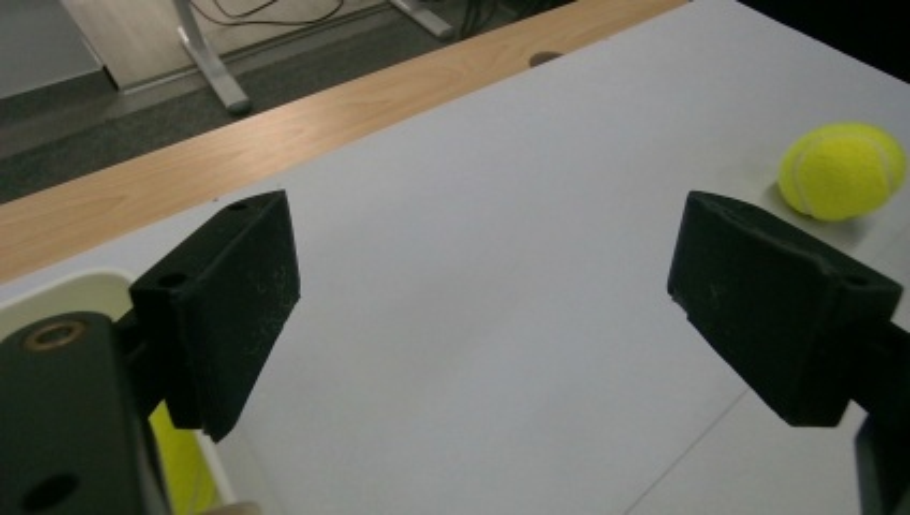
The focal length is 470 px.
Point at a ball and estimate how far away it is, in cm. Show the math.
Pixel: (842, 168)
Opposite edges: (841, 123), (841, 219)
Span in the image = 219 − 123 = 96 px
Real span ≈ 6.4 cm
Distance from the camera = focal length × real span ÷ span in the image = 470 × 6.4 ÷ 96 = 31.3 cm
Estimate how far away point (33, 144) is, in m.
1.329
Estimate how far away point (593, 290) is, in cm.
29.1
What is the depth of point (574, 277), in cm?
29.7
